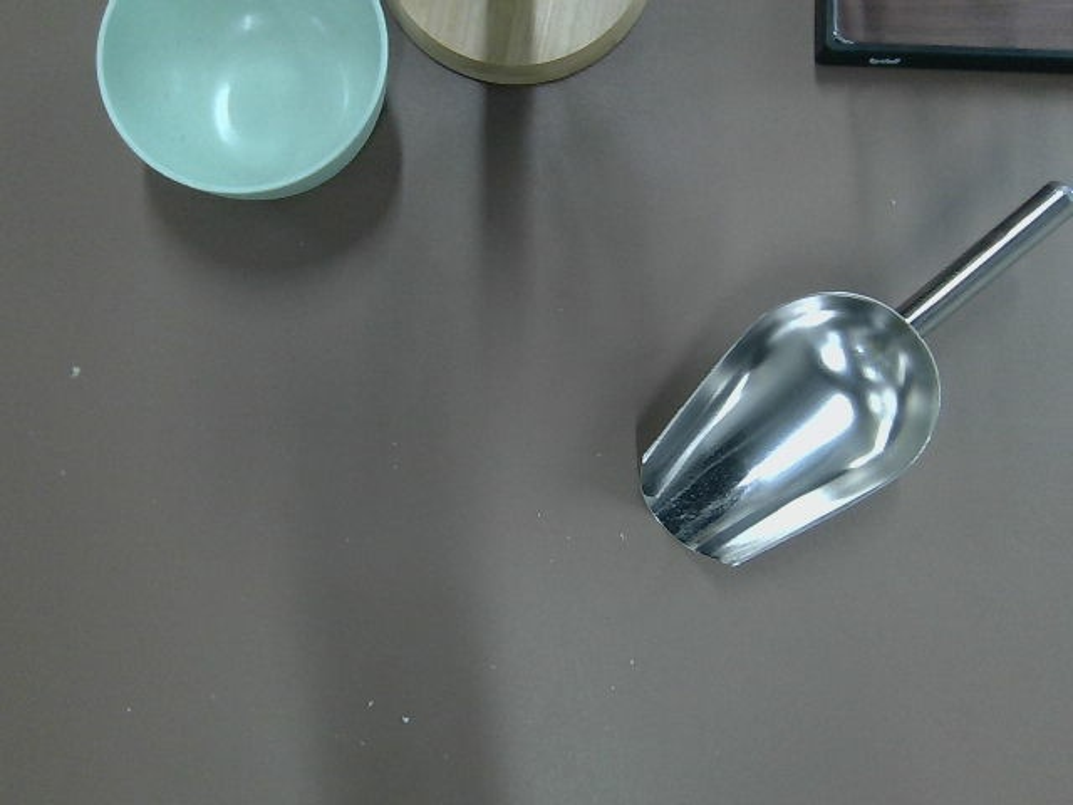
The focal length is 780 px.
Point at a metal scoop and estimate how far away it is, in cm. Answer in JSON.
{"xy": [817, 410], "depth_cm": 37.8}
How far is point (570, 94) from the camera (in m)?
0.414
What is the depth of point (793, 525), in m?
0.375
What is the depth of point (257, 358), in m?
0.404
